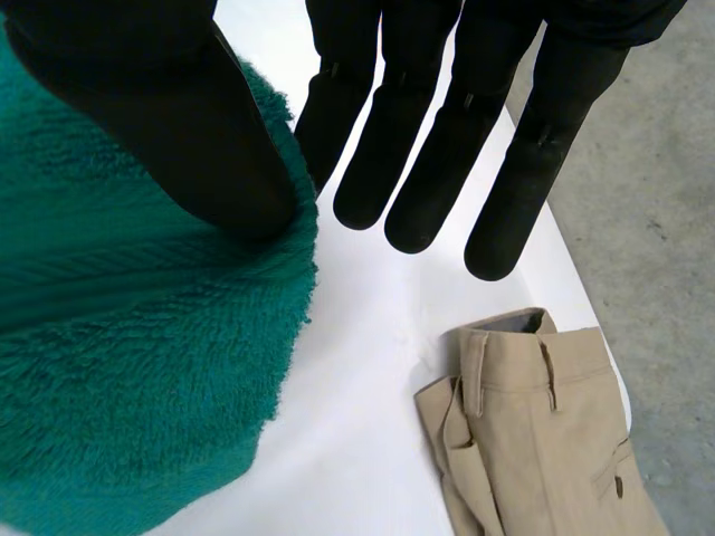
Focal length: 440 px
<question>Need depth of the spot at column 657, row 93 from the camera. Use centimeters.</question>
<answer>approx. 50.8 centimeters</answer>
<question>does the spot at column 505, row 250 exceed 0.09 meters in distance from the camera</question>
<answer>yes</answer>
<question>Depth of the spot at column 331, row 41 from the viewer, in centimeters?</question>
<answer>approx. 11.8 centimeters</answer>
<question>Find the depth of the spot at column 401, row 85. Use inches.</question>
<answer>approx. 5.0 inches</answer>
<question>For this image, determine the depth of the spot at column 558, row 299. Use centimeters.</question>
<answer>approx. 53.1 centimeters</answer>
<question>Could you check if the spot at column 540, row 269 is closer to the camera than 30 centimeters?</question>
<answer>no</answer>
